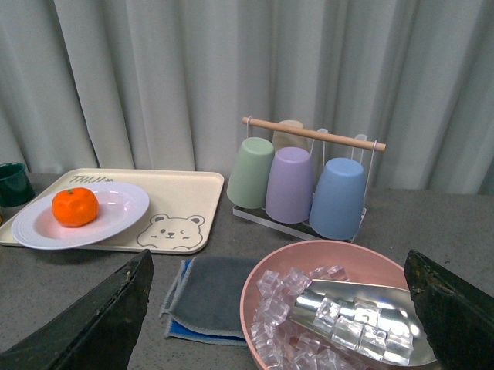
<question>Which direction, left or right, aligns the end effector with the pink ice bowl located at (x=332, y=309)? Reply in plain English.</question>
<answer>To grasp the pink ice bowl located at (x=332, y=309), the jaws have to slide right.</answer>
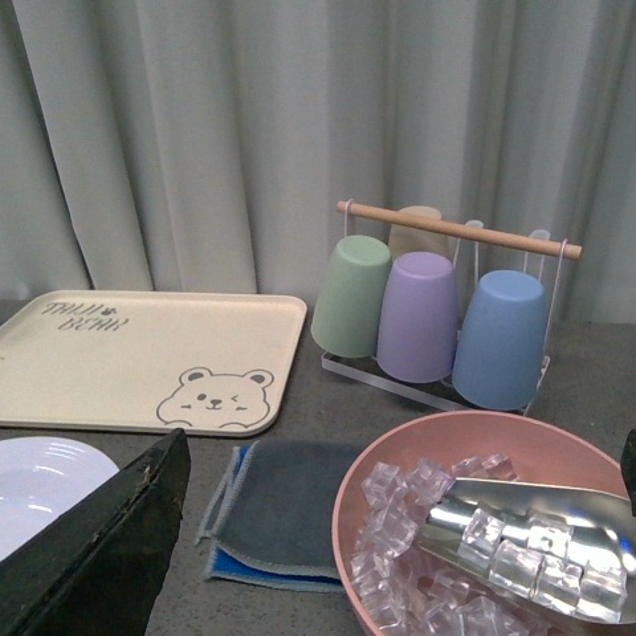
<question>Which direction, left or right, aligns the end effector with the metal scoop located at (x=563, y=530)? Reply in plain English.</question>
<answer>To grasp the metal scoop located at (x=563, y=530), the jaws have to slide right.</answer>
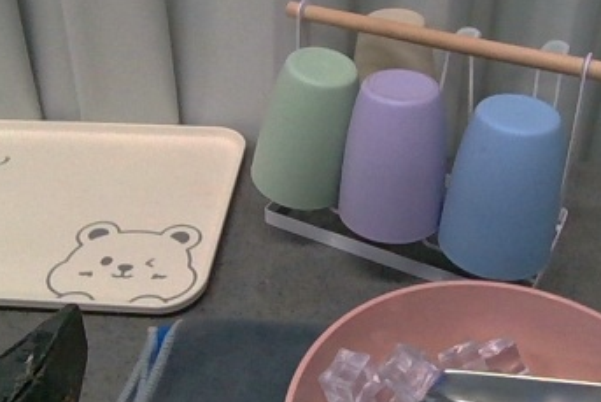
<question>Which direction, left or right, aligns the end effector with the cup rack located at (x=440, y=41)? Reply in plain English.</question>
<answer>To grasp the cup rack located at (x=440, y=41), the jaws have to slide right.</answer>
